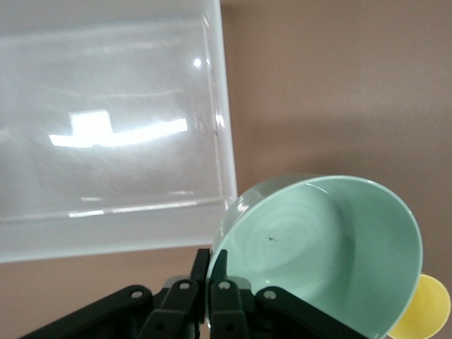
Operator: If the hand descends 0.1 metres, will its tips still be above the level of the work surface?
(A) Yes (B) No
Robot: A
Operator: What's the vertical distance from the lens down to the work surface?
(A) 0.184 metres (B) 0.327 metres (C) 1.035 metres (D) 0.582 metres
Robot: B
